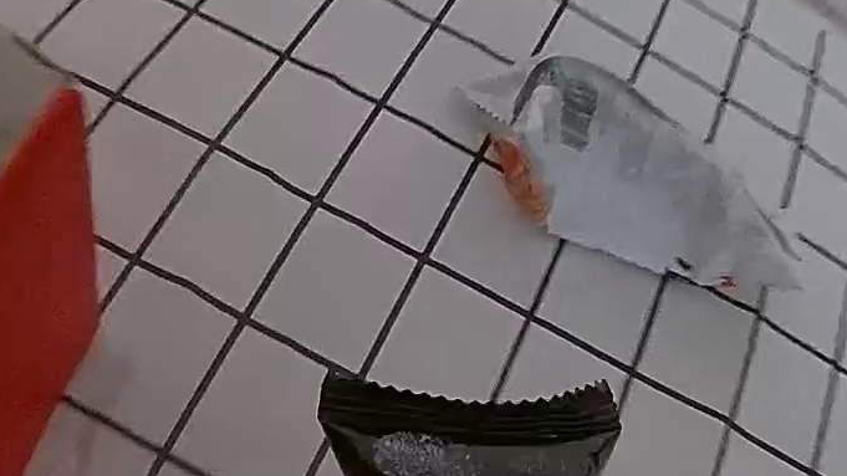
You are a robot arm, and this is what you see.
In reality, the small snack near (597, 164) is 5.1 cm wide.
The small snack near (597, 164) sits 30.5 cm from the camera.
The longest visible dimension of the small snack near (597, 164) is 12.0 cm.
